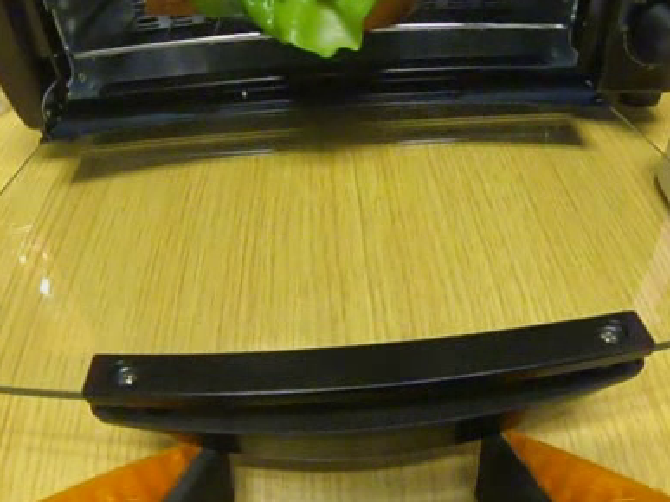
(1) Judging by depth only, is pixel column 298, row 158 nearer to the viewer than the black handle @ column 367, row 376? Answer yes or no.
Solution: no
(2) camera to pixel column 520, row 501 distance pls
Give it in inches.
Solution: About 4.4 in.
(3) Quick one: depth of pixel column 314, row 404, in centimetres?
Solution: It's 12.2 cm away.
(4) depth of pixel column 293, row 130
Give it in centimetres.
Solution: Roughly 25.2 cm from the viewpoint.
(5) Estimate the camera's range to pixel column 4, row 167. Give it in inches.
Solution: 10.0 in, roughly.
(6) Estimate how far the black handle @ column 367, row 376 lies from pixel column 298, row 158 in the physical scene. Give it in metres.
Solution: Close to 0.145 m.
